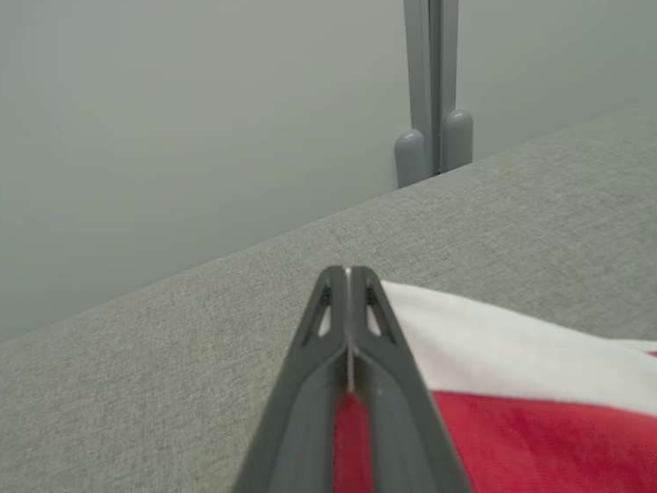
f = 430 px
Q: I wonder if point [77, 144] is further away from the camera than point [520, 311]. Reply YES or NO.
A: YES
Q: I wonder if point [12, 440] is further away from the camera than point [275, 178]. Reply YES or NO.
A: NO
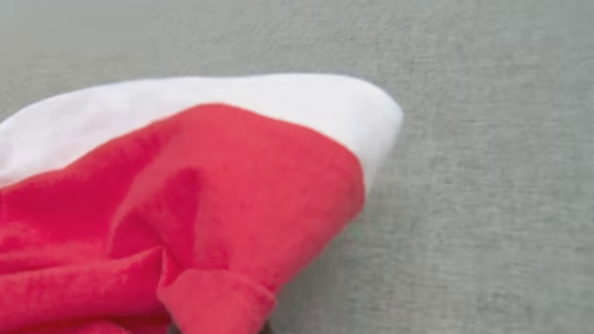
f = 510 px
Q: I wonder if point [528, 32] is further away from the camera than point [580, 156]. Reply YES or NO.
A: YES
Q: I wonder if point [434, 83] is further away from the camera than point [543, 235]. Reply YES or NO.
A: YES
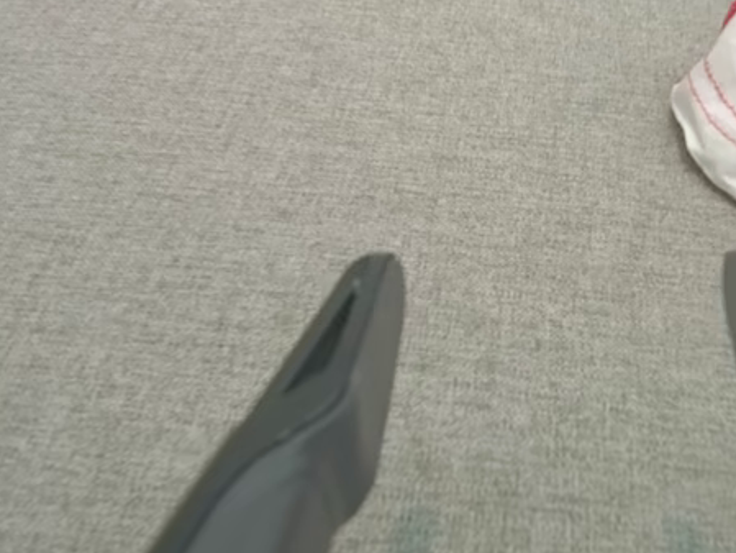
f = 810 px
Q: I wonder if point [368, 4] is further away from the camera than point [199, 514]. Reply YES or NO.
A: YES
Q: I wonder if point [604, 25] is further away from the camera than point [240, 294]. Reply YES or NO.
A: YES
